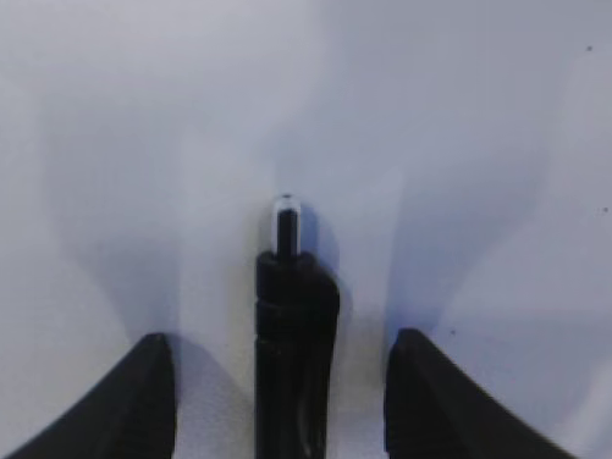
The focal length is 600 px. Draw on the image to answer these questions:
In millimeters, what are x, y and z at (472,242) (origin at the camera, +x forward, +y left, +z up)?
(120, -33, -3)

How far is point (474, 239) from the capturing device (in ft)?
0.39

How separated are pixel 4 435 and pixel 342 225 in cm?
8.1

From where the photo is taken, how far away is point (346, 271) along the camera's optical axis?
11.9cm

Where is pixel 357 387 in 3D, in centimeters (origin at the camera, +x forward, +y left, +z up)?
(12.6, -1.1, -3.3)

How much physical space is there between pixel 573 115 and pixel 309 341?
6.6cm

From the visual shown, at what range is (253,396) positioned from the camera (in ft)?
0.41

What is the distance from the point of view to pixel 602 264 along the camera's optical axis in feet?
0.41

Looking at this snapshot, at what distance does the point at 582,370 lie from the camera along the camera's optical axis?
130 mm

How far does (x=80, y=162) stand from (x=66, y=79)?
0.049ft

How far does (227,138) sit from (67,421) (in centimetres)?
5.5

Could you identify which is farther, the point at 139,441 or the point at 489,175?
the point at 489,175

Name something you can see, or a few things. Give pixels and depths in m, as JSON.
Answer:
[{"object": "pen", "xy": [293, 357], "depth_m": 0.112}]

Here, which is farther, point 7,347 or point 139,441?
point 7,347

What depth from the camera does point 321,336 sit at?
0.11 meters

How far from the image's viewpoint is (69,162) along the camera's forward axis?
0.11 m

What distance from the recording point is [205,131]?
4.32 inches
